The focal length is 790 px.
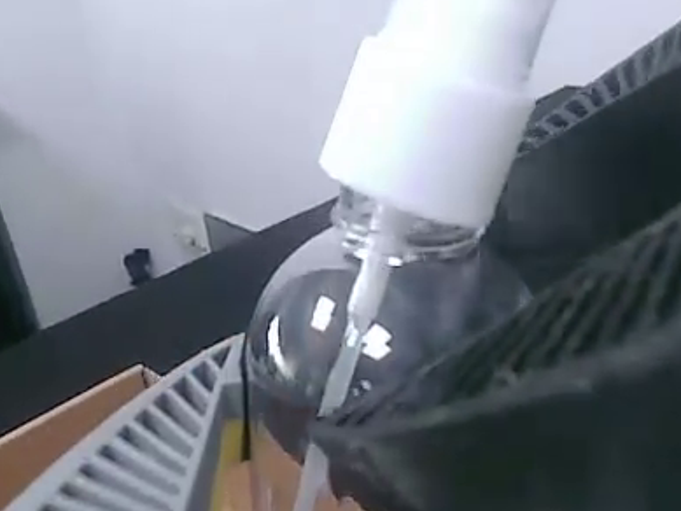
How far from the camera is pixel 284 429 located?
11.2cm

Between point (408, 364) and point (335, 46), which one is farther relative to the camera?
point (335, 46)

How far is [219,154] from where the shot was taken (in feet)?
4.202

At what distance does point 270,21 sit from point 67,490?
102.0 centimetres

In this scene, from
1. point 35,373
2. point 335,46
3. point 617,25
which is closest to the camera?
point 35,373

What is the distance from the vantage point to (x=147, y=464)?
9.7 centimetres

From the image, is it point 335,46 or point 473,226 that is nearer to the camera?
point 473,226

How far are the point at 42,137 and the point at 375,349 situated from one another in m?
1.582

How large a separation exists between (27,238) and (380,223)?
168.1 cm

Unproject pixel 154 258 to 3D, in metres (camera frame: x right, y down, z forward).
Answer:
(-0.378, 0.005, 1.625)

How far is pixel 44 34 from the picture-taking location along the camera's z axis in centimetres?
143.5

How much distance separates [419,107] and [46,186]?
1.627 m

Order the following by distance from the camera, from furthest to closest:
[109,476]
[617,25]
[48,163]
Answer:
[48,163] → [617,25] → [109,476]

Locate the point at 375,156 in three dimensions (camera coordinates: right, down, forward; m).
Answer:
(0.005, -0.013, 0.104)

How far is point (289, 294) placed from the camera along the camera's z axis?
0.116 meters

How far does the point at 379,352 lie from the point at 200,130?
1.227 m

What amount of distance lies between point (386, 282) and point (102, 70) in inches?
57.06

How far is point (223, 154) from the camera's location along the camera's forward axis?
127.2 cm

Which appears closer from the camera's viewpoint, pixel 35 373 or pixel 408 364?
pixel 408 364

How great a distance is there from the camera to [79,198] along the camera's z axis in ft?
5.306

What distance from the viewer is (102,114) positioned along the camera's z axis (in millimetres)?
1518

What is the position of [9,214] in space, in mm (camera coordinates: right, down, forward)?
(-676, -85, 1632)

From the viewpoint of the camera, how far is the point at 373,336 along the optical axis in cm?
10.8
